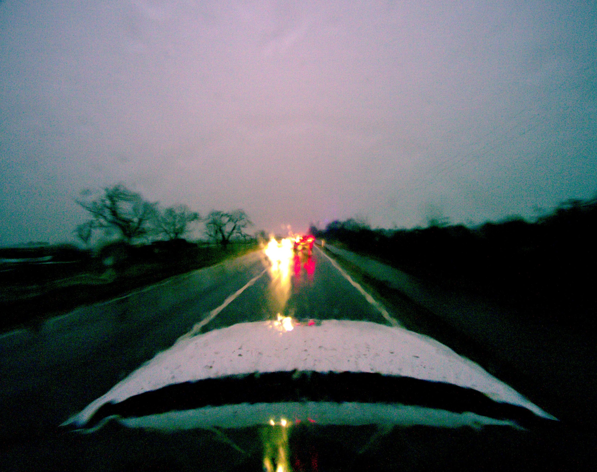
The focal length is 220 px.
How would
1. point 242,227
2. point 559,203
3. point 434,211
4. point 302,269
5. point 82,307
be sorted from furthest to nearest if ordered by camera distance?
point 242,227 > point 559,203 > point 302,269 > point 434,211 > point 82,307

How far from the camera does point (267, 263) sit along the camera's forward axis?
38.0ft

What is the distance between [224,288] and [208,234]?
37297 mm

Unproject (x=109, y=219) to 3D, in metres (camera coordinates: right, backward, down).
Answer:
(-24.93, -28.75, -1.93)

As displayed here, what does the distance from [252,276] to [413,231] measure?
9.40 m

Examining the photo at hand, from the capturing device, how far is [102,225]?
97.1 ft

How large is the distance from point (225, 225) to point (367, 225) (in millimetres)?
29204

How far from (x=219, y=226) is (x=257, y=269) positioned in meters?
34.7

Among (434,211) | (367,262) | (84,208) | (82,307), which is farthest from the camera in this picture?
(84,208)

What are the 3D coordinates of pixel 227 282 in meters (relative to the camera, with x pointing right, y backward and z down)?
(-2.54, -7.53, 1.61)

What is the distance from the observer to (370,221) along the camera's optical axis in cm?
2464

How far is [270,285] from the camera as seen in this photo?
23.0ft

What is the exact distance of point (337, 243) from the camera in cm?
4163

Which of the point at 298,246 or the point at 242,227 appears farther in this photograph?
the point at 242,227

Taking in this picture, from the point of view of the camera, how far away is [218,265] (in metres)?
13.3

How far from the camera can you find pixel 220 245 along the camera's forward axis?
81.7ft

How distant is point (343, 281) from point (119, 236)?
113 feet

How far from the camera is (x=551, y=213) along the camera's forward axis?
76.5 feet

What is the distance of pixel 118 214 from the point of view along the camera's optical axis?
2912 centimetres

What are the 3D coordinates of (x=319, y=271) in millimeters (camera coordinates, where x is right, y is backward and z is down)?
(726, -9598, 1561)

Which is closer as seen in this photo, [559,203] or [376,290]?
[376,290]

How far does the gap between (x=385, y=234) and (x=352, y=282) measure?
13.2m

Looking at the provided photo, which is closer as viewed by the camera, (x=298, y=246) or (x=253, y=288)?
(x=253, y=288)
